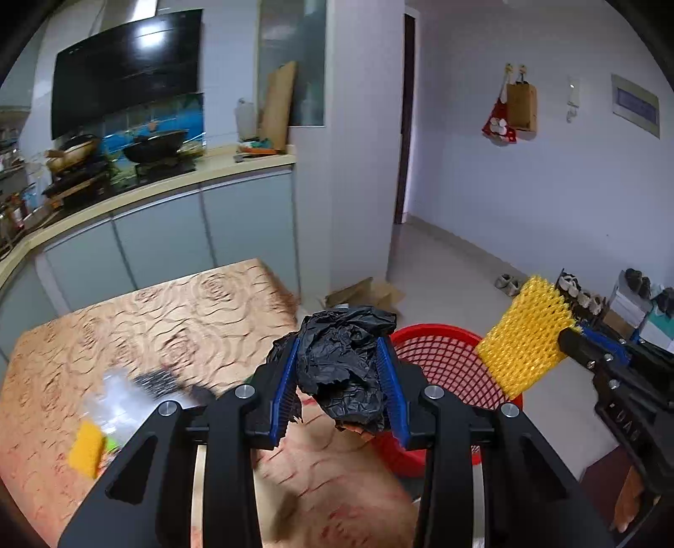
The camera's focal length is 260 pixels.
Is the gap between the camera and point <303, 479> smaller than 100 millimeters? Format: JSON
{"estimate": false}

Is the gap between the camera and point <500, 216> smaller than 800 millimeters? Format: JSON
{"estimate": false}

Is the gap between the camera and point <370, 146> smaller than 2000 millimeters? Format: JSON
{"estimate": true}

